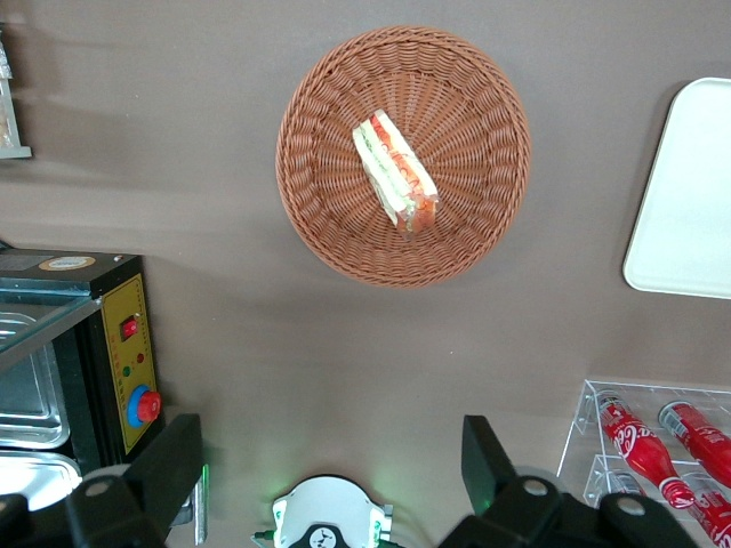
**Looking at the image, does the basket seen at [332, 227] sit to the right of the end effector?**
No.

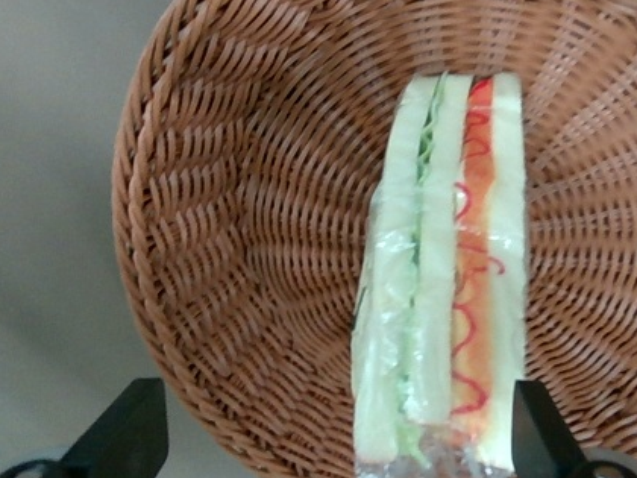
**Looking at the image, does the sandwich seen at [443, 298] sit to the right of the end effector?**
Yes.

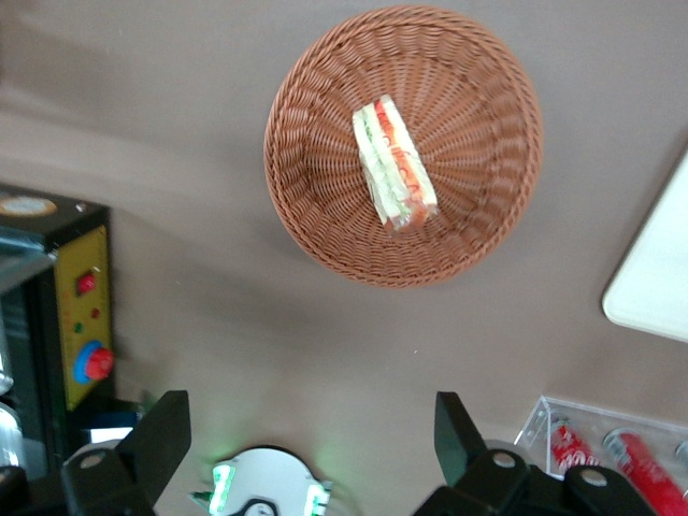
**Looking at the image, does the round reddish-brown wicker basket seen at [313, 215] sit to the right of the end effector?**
No.

